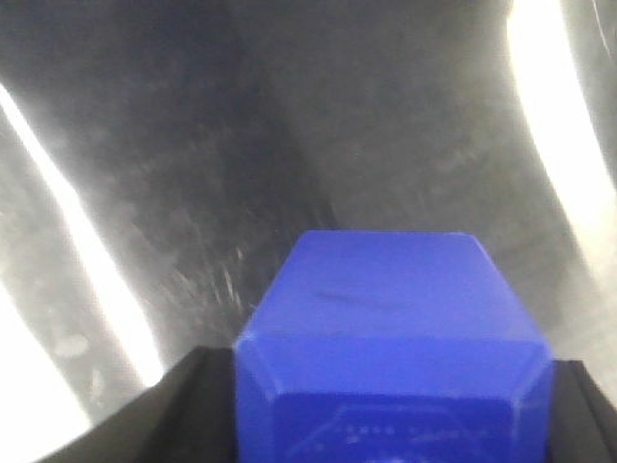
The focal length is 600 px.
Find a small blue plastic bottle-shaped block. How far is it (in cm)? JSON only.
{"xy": [394, 367], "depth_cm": 8.1}
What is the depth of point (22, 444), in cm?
25.4
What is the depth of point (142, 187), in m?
0.289
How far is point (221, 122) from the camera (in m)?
0.300
